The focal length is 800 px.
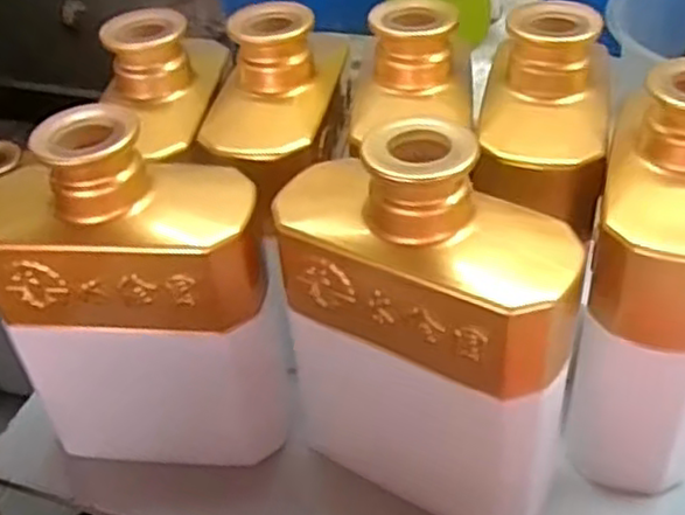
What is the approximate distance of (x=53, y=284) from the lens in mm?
298

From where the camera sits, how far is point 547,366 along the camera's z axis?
10.83 inches

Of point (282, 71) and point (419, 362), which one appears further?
point (282, 71)

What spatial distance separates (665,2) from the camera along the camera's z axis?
511mm

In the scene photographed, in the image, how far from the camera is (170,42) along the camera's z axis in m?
0.35

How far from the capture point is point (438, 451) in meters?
0.32

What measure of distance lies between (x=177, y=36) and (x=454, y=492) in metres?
0.23

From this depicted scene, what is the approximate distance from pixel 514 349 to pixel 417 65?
0.14m

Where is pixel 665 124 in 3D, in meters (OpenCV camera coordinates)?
(0.116, -0.048, 0.287)

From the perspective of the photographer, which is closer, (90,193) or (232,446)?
(90,193)

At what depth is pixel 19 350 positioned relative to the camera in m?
0.33

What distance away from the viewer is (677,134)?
0.940ft

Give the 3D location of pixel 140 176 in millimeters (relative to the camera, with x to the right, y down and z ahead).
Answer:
(-76, -30, 295)

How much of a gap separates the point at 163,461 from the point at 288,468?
0.190ft

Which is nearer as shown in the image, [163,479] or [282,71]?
[282,71]

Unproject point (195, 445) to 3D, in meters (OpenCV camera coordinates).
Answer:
(-0.067, 0.085, 0.364)

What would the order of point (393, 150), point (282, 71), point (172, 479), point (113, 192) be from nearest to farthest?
point (393, 150)
point (113, 192)
point (282, 71)
point (172, 479)

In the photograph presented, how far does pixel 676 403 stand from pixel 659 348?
25mm

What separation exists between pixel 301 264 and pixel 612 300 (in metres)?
0.11

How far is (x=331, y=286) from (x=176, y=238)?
5.9cm

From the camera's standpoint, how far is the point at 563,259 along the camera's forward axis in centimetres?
26.4

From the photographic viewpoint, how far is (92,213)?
29.0 cm

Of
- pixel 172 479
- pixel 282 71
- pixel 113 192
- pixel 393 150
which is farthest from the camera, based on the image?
pixel 172 479
